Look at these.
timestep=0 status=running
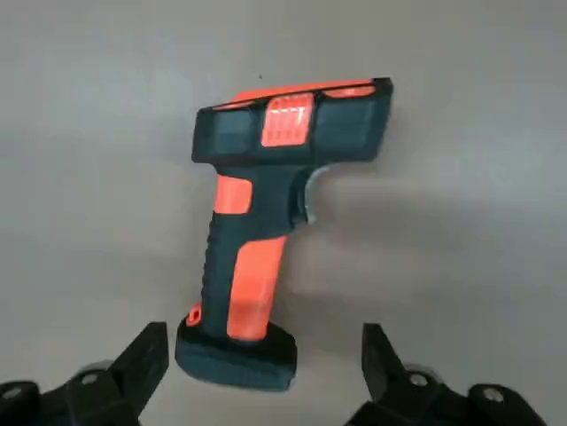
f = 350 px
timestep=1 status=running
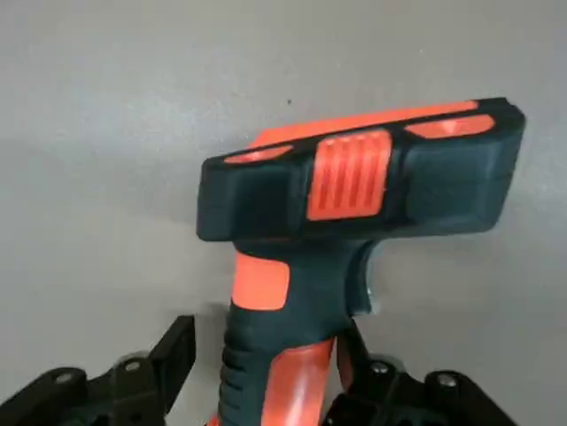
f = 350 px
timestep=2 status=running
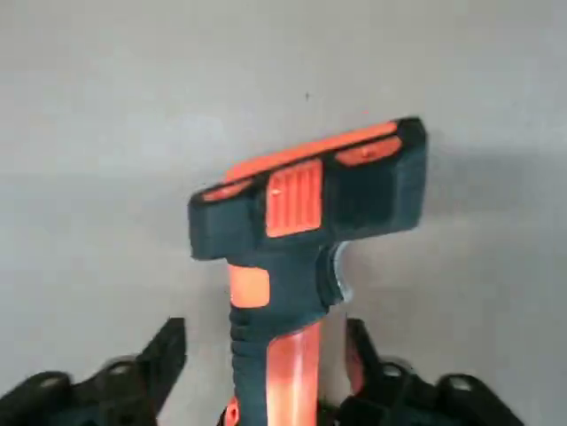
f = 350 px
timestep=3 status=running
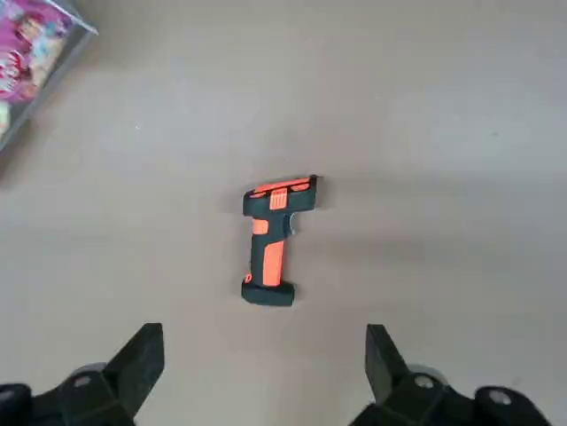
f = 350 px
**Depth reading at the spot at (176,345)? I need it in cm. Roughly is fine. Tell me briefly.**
About 56 cm from the camera.

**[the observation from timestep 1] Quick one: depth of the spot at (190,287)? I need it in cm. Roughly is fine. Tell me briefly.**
Depth: 17 cm.

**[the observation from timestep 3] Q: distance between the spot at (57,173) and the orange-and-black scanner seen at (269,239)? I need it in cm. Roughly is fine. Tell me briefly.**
Roughly 34 cm in a straight line.

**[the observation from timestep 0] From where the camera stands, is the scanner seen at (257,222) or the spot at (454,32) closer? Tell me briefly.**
The scanner seen at (257,222), it seems.

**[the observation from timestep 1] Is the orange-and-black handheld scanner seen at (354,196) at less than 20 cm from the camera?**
yes

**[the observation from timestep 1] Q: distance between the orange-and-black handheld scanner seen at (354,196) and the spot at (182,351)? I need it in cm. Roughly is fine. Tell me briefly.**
Roughly 9 cm.

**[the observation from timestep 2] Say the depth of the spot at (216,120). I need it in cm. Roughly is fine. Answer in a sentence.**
The camera is 19 cm from the spot at (216,120).

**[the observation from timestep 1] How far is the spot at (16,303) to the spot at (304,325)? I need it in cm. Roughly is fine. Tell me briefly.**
Just about 16 cm.

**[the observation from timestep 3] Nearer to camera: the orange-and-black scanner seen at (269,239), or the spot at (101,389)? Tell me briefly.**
The spot at (101,389), I think.

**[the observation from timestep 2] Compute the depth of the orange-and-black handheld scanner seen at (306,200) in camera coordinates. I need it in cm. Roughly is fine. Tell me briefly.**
Approximately 13 cm.

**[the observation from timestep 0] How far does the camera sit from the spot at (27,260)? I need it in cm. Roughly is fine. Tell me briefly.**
Close to 24 cm.

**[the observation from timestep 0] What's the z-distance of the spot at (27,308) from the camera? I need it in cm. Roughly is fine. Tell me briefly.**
24 cm.

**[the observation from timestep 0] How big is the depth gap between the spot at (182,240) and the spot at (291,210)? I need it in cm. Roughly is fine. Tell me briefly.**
Close to 6 cm.

